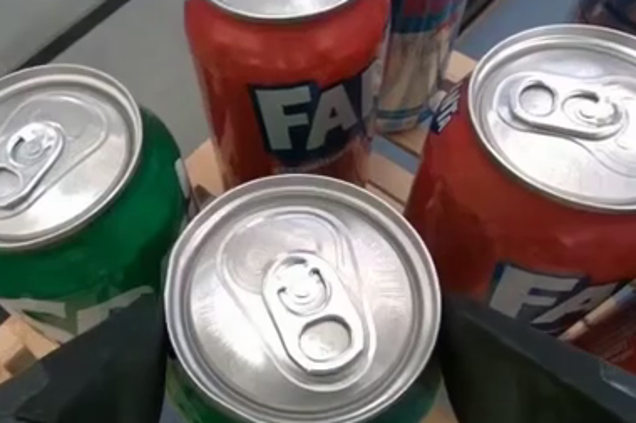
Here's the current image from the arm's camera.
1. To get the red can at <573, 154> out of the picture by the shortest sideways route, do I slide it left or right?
right
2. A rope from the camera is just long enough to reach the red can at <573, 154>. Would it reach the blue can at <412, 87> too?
no
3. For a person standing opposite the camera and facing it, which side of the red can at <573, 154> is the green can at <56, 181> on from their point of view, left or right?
right
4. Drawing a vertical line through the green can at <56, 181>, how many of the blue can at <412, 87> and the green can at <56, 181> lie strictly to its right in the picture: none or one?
one
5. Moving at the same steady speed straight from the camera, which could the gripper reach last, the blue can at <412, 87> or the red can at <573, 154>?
the blue can
